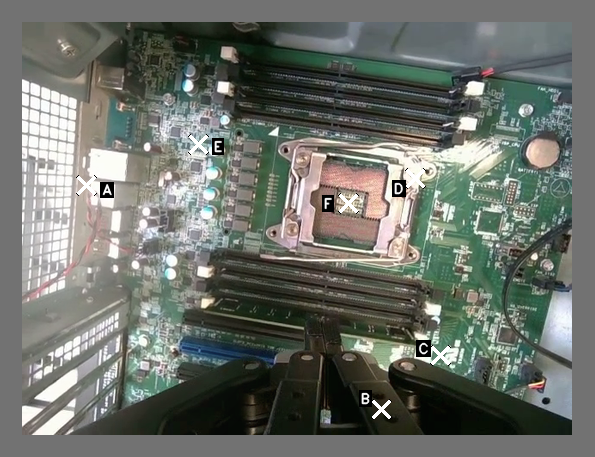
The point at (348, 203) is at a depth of 223 mm.
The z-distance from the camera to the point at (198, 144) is 226 mm.
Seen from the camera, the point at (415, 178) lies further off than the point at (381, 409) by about 137 mm.
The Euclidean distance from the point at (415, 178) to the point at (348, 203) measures 44 mm.
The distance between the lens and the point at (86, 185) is 205 mm.
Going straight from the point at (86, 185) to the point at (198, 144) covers 73 mm.
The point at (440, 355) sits 231 mm from the camera.
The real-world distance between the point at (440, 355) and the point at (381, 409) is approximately 179 mm.
